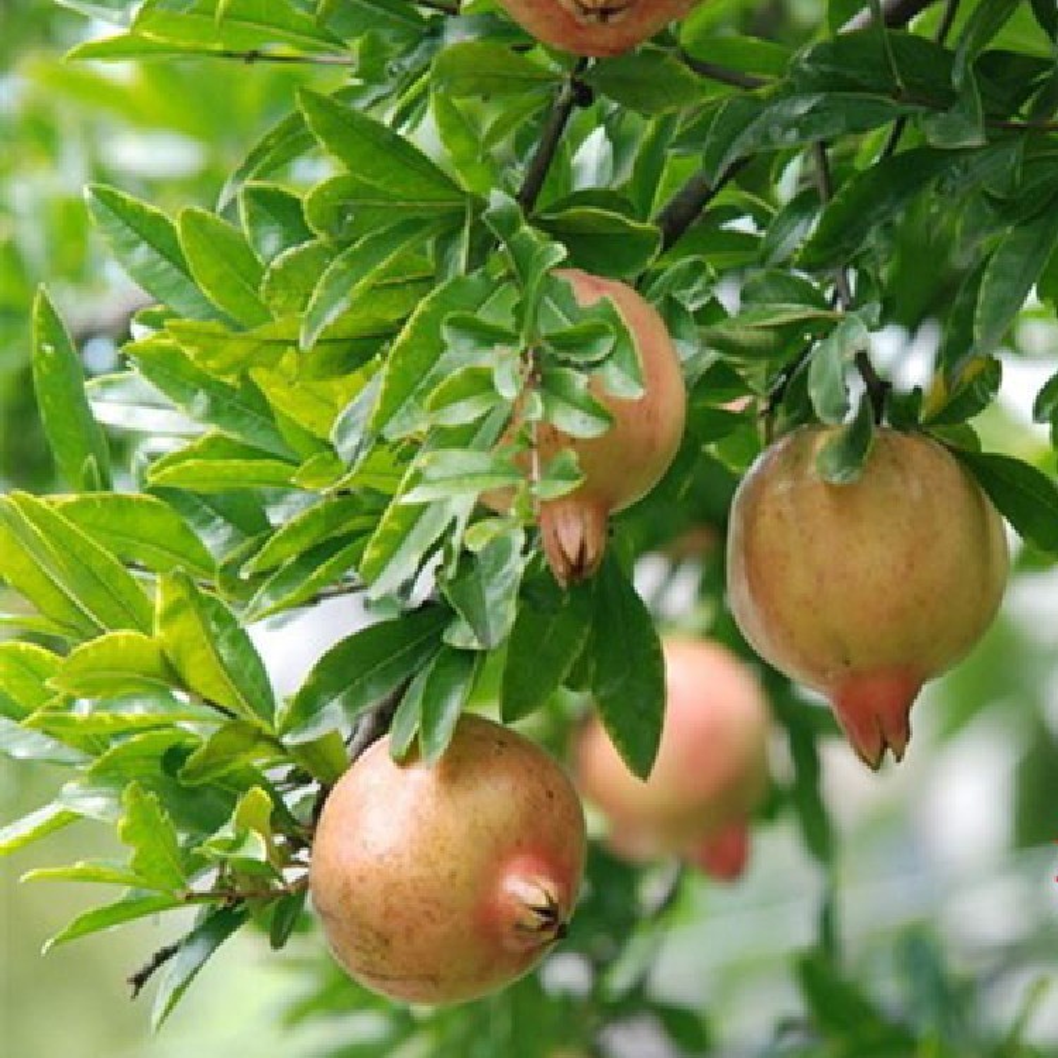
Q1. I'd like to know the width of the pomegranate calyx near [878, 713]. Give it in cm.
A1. approximately 2.1 centimeters

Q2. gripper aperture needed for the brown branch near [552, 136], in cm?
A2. approximately 0.5 centimeters

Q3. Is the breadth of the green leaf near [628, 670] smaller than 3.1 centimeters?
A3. yep

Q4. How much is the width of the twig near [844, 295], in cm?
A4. approximately 0.3 centimeters

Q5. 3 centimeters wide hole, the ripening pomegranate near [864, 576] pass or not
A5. nope

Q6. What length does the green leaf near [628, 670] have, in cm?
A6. approximately 6.5 centimeters

